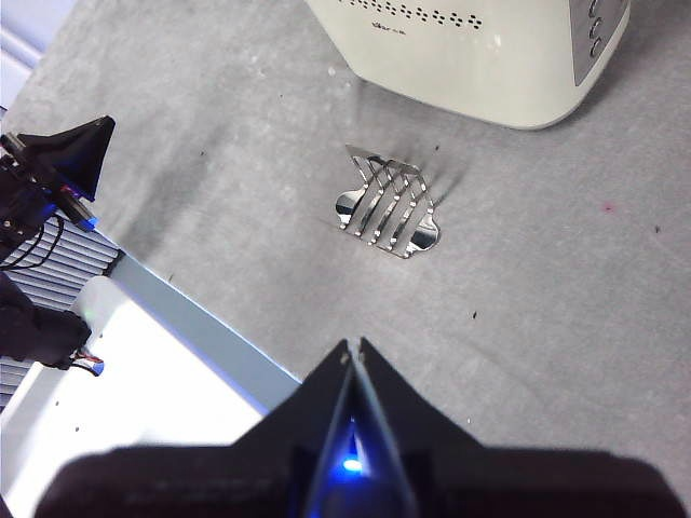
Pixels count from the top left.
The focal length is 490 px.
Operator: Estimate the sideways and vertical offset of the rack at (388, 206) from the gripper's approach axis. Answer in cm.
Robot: Move 3.3 centimeters right and 5.2 centimeters down.
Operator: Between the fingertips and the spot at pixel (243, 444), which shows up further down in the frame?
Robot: In the frame, the spot at pixel (243, 444) appears further down.
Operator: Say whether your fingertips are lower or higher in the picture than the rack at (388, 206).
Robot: In the picture, the fingertips appear lower than the rack at (388, 206).
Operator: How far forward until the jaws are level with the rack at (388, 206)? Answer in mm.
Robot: The rack at (388, 206) is 352 millimeters ahead.
